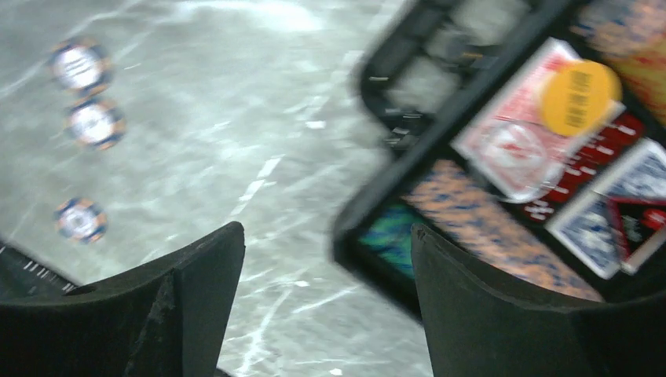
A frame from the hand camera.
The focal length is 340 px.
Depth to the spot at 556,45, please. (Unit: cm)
It's 21.3 cm away.
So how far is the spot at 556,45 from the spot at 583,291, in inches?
Around 7.0 in.
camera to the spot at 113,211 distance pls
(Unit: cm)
About 29.0 cm.
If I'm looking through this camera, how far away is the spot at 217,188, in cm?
Somewhere near 28.0 cm.
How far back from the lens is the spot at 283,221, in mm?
That's 288 mm.
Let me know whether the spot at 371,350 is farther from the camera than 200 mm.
yep
